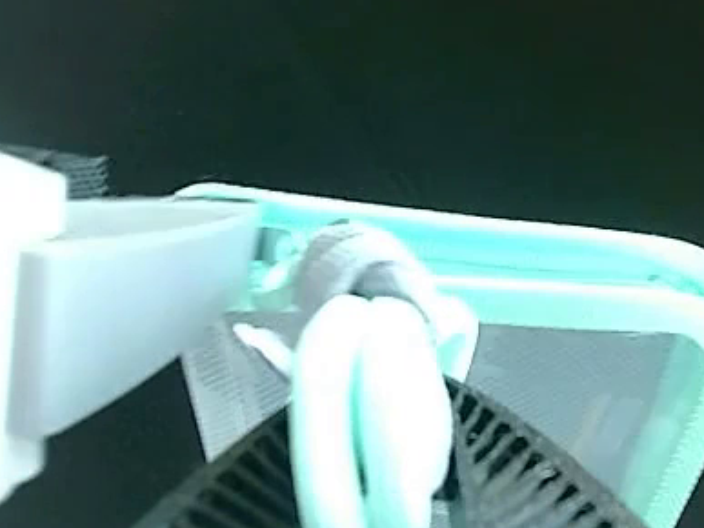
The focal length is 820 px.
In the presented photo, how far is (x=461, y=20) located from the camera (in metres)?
0.53

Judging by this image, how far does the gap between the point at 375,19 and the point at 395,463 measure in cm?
47.0

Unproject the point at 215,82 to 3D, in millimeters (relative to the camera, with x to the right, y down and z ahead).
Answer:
(-83, -110, 511)

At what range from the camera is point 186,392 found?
40.1 cm

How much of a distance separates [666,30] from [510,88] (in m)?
0.11

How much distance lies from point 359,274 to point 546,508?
0.05 metres

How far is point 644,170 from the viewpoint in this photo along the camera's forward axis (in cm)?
44.3

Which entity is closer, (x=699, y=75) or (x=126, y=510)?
(x=126, y=510)

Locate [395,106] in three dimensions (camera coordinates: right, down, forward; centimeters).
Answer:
(2.6, -9.3, 48.8)

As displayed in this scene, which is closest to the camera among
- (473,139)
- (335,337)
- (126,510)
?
(335,337)

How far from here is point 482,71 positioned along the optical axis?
1.634 ft

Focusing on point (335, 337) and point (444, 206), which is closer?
point (335, 337)

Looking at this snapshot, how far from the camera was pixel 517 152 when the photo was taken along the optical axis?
0.46 m

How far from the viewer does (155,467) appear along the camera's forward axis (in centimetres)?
38.1

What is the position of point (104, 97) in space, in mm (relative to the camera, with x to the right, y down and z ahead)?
(-148, -100, 512)

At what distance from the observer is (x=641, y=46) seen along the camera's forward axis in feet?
1.63

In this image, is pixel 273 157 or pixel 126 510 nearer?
pixel 126 510

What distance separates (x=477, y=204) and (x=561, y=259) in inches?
10.91

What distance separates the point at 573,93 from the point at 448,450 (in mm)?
411

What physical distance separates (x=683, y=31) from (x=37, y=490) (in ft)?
1.44

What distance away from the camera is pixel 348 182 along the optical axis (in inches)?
18.11

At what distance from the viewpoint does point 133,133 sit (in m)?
0.49

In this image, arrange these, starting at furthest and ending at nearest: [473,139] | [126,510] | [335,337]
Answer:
1. [473,139]
2. [126,510]
3. [335,337]
